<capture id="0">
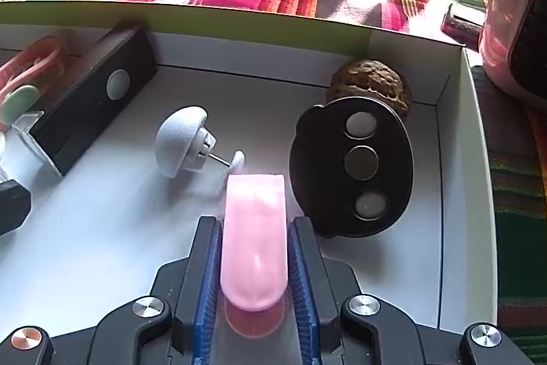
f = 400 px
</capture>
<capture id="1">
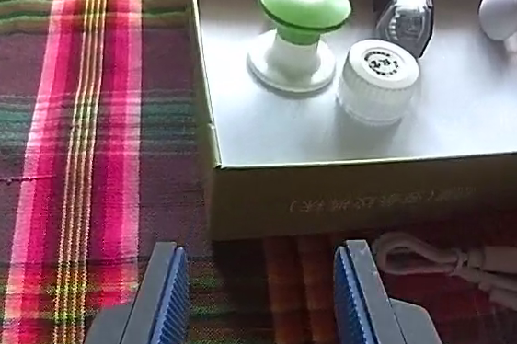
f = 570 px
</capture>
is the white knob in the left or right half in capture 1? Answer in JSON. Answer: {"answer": "right"}
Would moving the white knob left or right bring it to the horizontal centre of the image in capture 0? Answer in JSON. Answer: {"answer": "right"}
